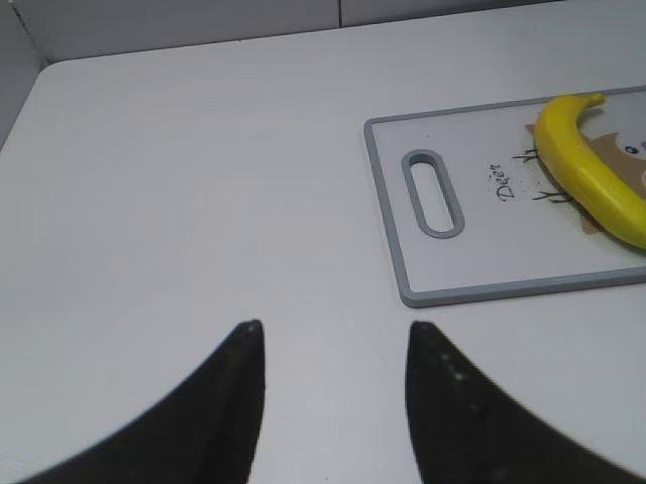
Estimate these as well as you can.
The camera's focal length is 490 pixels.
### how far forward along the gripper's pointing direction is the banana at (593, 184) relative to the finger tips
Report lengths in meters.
0.29 m

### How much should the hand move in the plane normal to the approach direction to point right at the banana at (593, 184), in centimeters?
21 cm to the right; 4 cm down

